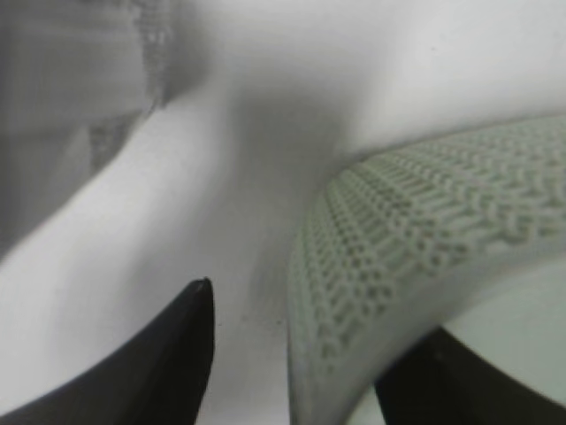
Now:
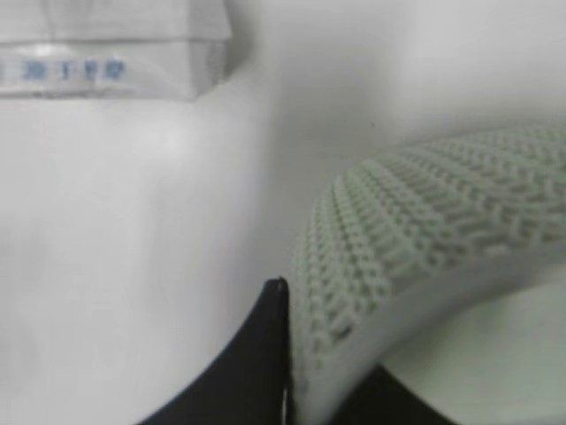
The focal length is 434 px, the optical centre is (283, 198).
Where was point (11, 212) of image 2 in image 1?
out of view
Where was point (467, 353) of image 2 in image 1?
out of view
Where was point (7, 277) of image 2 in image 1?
out of view
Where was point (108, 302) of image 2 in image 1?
out of view
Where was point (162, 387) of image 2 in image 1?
out of view
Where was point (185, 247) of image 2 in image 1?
[70, 313]
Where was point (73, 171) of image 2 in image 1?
out of view
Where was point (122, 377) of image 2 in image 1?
out of view
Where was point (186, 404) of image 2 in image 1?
on the gripper
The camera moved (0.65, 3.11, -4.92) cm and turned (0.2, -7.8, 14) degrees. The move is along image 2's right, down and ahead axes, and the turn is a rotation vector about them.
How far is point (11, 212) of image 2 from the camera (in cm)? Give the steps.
Match in image 1: out of view, so can't triangulate
Estimated depth ≈ 19.9 cm
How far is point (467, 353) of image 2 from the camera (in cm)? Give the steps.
Match in image 1: out of view, so can't triangulate
Estimated depth ≈ 16.5 cm
